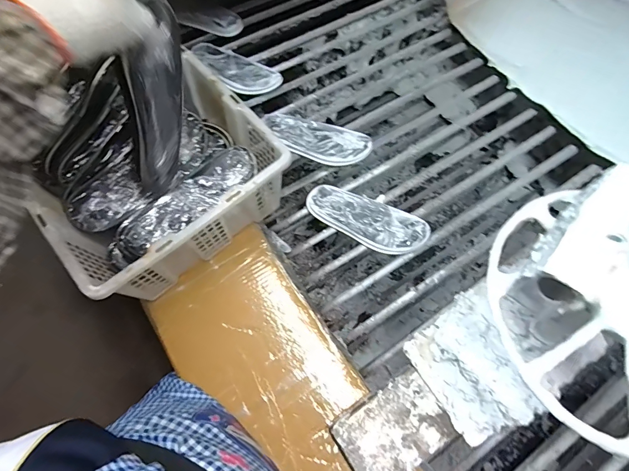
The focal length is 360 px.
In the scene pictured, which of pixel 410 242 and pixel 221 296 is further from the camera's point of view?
pixel 410 242

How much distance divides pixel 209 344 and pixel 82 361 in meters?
0.854

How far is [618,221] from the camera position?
31.4 cm

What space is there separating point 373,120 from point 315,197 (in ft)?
2.356

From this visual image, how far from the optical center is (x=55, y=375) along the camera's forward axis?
1151 mm

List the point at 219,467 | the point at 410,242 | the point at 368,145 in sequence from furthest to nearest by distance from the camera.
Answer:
the point at 368,145
the point at 410,242
the point at 219,467

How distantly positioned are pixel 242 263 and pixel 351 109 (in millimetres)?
829

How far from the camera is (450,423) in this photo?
538mm

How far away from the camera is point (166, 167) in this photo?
1.736 ft

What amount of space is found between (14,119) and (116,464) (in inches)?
11.02

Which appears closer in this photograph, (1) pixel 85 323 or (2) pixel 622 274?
(2) pixel 622 274

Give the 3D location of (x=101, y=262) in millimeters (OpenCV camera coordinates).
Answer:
(-340, 44, 581)

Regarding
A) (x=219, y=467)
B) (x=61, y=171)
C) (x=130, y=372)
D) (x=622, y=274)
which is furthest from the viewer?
(x=130, y=372)

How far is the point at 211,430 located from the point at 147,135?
365 mm

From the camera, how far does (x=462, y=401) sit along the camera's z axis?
53.2cm

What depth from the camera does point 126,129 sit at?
0.578 m

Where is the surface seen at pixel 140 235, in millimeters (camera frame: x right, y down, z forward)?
(-271, 0, 565)

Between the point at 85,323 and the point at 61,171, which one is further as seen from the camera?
the point at 85,323

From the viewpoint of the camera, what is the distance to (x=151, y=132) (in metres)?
0.477

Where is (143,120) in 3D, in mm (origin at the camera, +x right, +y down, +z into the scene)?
(-215, -145, 459)

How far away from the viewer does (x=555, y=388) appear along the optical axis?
54.2cm

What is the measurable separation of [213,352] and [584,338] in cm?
51.3

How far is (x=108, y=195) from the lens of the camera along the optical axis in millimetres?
570
